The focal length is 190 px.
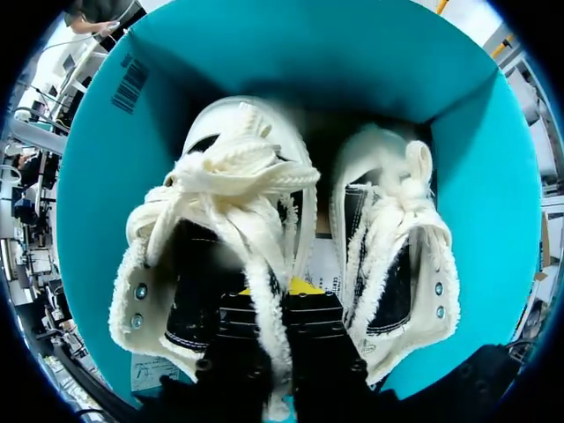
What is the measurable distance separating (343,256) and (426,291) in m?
0.079

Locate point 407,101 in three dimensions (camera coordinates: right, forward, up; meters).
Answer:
(0.124, 0.131, 0.107)

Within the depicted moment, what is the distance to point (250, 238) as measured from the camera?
3.18 inches

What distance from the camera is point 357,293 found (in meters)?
0.102

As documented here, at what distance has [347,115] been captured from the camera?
0.590 feet

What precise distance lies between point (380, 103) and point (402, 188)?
10.8 centimetres

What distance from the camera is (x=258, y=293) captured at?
7.4 centimetres

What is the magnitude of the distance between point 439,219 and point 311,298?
95 mm

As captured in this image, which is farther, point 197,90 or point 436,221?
point 197,90

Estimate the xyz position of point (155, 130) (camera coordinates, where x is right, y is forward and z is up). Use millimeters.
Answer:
(-99, 110, 61)

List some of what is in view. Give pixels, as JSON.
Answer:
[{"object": "teal shoebox", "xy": [106, 133]}, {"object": "shoe", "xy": [220, 204]}]

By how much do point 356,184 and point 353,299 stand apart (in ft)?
0.267

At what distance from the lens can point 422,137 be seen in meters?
0.163

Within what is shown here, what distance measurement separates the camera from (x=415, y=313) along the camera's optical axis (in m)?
0.108

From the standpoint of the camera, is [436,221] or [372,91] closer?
[436,221]

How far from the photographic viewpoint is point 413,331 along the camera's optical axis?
10.3cm

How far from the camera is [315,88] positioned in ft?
0.481

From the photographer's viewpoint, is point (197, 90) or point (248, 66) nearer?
point (248, 66)
